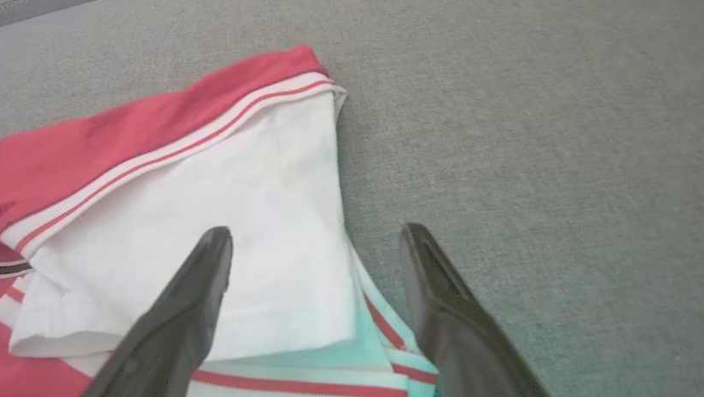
Give the range difference of the surface at [433, 83] relative to the surface at [697, 330]. Reply in plain English.
Close to 74 mm.
Estimate depth: the surface at [474, 133]. Reply in plain English.
204 mm.
Given 430 mm, is the surface at [510, 196] nearer the camera than that?
Yes.
Depth reading at the surface at [597, 353]? Reply in plain English.
Estimated at 149 mm.
